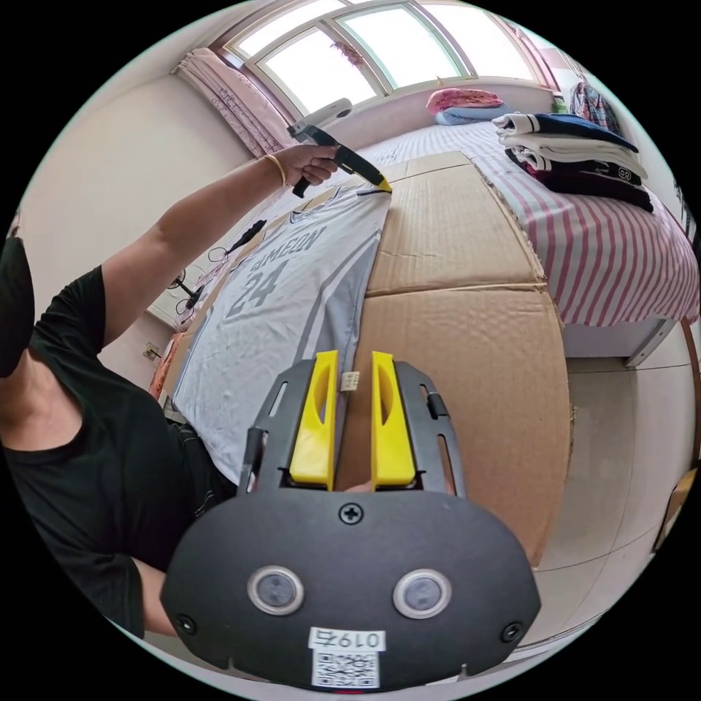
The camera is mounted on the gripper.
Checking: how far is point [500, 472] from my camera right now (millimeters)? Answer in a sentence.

From the look of it, point [500, 472] is 111 mm from the camera.

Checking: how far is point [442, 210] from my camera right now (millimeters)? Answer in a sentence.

From the look of it, point [442, 210] is 268 mm from the camera.

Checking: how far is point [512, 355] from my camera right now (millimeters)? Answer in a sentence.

From the look of it, point [512, 355] is 139 mm from the camera.

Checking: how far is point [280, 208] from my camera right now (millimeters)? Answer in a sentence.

From the look of it, point [280, 208] is 1142 mm from the camera.

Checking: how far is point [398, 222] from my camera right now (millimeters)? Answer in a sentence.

From the look of it, point [398, 222] is 307 mm from the camera.

